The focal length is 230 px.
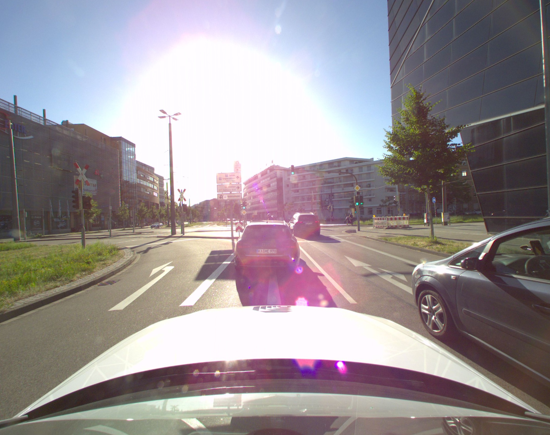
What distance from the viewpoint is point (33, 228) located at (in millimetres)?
43960

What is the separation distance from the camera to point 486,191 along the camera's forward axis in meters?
13.2

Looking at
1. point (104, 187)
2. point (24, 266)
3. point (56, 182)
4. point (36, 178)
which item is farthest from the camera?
point (104, 187)

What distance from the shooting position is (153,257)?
10108mm

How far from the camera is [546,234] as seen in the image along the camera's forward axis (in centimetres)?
243

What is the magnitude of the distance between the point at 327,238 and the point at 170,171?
57.5 feet

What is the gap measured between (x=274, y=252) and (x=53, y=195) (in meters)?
63.5

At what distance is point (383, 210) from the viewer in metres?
77.2

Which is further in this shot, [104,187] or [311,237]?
[104,187]

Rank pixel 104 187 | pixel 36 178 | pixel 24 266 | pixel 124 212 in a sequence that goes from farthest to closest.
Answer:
pixel 104 187 → pixel 124 212 → pixel 36 178 → pixel 24 266

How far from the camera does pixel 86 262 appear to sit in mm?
7911

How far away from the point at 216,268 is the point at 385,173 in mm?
9860

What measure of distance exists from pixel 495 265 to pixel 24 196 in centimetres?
6287

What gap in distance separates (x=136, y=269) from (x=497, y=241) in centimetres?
881

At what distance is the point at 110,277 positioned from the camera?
22.2 ft

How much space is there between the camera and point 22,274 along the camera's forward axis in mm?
6339

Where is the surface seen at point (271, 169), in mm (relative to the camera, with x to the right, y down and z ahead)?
(-314, -4174, 20649)

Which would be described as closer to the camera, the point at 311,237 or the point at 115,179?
the point at 311,237

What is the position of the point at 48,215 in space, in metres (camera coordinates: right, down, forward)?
(-46.85, -0.49, 46.86)

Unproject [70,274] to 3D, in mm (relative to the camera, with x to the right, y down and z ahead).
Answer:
(-5743, 1571, 6393)

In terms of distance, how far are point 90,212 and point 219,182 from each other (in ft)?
137

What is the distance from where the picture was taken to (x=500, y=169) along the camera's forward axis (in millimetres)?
12372

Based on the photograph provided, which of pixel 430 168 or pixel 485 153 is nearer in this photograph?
pixel 430 168
